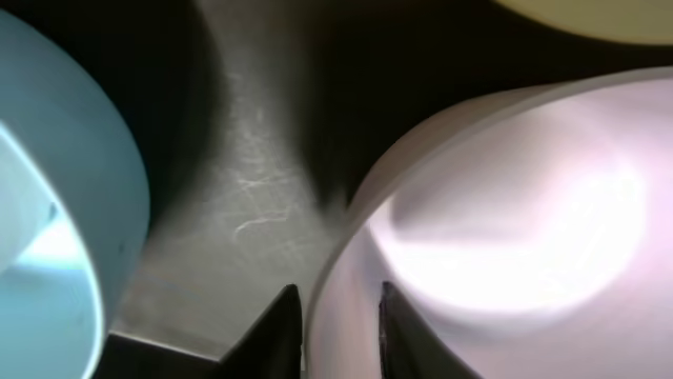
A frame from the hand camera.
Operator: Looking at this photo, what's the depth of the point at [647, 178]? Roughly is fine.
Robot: 11cm
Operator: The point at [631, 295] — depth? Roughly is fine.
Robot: 13cm
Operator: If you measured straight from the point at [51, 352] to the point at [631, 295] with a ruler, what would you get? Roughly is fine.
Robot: 20cm
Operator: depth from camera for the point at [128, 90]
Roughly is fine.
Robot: 10cm
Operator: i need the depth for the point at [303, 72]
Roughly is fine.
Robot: 10cm
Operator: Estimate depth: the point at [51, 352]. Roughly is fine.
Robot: 11cm
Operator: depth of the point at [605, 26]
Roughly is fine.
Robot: 9cm
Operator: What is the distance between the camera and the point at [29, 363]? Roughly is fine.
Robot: 11cm
